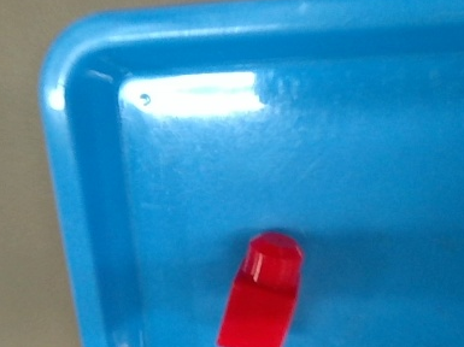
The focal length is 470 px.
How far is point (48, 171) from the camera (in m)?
0.249
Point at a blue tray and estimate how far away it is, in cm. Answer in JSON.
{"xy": [87, 233], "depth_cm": 22.3}
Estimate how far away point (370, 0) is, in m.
0.173
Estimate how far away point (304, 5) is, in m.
0.177
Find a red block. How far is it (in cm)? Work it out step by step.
Location: (262, 298)
Edge pixels: (232, 284), (295, 304)
Span in the image = √((295 - 232)² + (304 - 284)²) = 66 px
True span ≈ 3.0 cm
Depth = focal length × true span / span in the image = 470 × 3.0 / 66 = 21.4 cm
